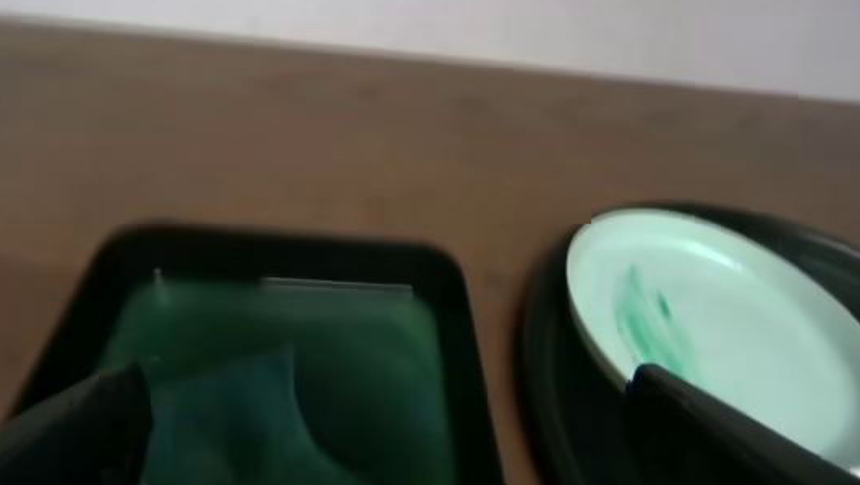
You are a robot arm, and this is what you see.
(1) Sideways move to line up with the plate at x=723, y=343, please.
Solution: 20.1 cm to the right
(2) Approach-axis distance from fingertips to the plate at x=723, y=343, please.
Solution: 17.4 cm
